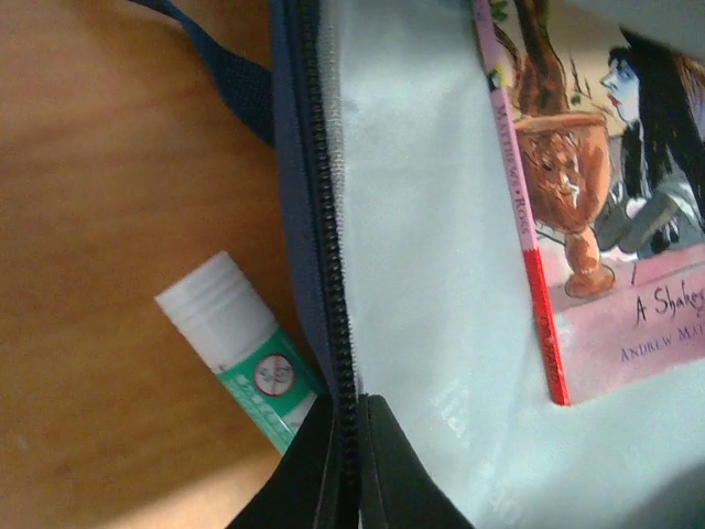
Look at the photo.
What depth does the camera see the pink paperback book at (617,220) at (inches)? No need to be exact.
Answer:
Roughly 5 inches from the viewpoint.
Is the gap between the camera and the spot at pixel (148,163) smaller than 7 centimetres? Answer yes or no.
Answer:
no
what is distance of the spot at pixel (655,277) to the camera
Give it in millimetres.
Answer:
Looks like 132 millimetres.
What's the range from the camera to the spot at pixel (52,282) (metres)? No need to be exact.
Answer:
Maybe 0.10 metres.
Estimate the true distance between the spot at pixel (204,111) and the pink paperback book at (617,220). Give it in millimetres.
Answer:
Best guess: 124 millimetres.
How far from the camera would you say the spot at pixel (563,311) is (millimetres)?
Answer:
About 128 millimetres.
